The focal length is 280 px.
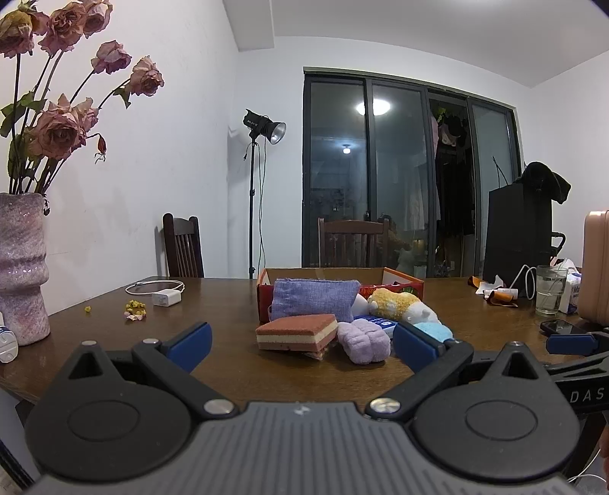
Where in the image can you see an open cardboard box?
(402, 278)

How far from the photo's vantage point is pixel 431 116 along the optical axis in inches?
88.87

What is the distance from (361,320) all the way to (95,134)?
77.9cm

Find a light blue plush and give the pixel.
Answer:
[434,329]

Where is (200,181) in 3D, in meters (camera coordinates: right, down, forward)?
(-0.588, -0.420, 1.520)

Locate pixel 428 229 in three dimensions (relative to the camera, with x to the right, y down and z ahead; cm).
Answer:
(112.7, -23.6, 238.7)

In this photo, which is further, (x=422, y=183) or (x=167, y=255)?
(x=422, y=183)

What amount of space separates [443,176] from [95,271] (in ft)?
9.062

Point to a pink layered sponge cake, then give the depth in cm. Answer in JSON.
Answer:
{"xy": [297, 335], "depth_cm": 35.7}

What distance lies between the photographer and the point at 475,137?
2.269m

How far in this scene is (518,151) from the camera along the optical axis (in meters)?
2.241

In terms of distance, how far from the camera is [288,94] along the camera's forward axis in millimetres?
2139

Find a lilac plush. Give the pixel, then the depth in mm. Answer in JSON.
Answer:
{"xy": [364, 341], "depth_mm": 341}

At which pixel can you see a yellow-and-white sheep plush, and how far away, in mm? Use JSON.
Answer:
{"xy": [400, 305], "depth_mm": 467}

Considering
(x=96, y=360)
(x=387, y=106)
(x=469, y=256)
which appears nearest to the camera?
(x=96, y=360)

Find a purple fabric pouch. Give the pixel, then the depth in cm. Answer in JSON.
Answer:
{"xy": [314, 299], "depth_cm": 44.4}

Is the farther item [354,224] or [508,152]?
[508,152]

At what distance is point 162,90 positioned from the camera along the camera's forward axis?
2.945 feet

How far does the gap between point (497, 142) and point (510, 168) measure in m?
0.309

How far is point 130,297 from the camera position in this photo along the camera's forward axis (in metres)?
0.638

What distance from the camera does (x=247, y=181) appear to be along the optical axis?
2.173m

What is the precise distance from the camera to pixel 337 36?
2.049 meters

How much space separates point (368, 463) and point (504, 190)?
0.942 metres
